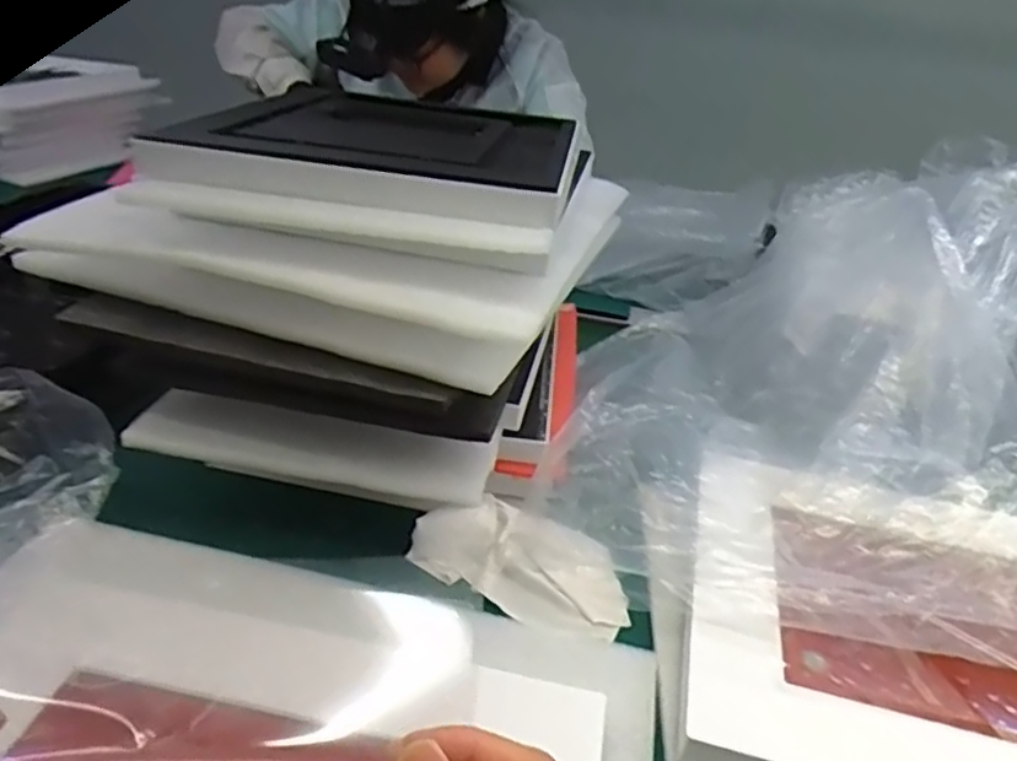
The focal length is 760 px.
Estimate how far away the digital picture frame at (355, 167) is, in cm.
54.2
